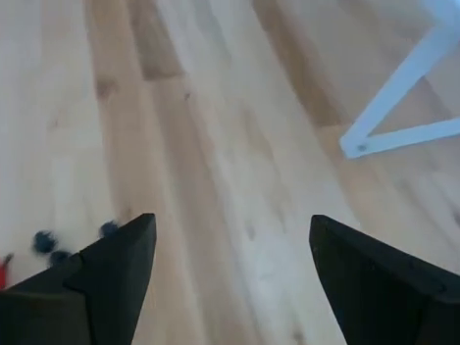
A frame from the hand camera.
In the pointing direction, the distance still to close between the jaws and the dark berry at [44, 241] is 8.6 cm.
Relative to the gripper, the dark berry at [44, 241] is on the left.
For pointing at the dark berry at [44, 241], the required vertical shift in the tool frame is down.
